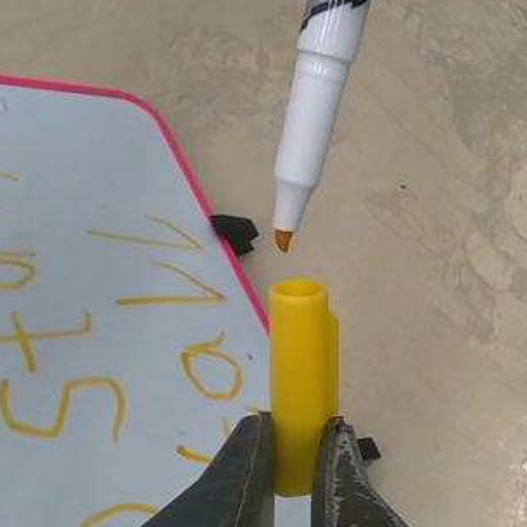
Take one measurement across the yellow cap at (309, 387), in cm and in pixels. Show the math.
Physical size ≈ 1.3 cm
Endpoints: (270, 388), (337, 387)
Size in pixels = √((337 - 270)² + (388 - 387)²) = 67 px
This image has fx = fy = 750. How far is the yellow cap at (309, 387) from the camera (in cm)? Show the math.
Distance = focal length · physical size / size in pixels = 750 · 1.3 / 67 = 14.6 cm
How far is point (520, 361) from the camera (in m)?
0.459
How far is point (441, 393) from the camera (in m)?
0.444
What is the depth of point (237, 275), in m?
0.425
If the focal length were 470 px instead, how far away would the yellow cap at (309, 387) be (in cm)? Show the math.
Distance = focal length · physical size / size in pixels = 470 · 1.3 / 67 = 9.1 cm
